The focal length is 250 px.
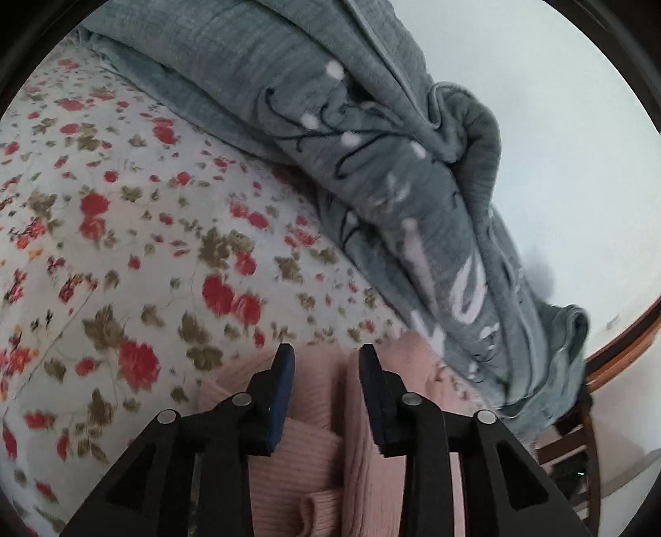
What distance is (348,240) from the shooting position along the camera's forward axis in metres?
0.246

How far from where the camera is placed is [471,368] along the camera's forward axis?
0.345m

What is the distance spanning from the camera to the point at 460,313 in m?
0.275

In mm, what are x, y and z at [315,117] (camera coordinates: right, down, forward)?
(-8, -132, 166)

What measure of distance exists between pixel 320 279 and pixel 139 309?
5.59 inches

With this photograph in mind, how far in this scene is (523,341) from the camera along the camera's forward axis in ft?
1.058

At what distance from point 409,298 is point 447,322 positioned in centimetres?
6.8

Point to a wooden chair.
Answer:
(578,434)

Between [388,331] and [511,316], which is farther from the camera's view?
[511,316]

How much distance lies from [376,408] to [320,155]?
186mm

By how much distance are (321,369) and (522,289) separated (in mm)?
439

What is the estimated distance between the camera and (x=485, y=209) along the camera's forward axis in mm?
251

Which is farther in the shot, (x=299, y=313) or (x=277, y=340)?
(x=299, y=313)

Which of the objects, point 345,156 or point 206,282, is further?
point 345,156

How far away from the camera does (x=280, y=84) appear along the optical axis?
5.68 inches

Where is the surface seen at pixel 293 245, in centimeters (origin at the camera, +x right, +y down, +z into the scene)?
(-2.6, -3.4, 20.4)

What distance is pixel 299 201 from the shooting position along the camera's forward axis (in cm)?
24.3

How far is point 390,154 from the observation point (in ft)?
0.595
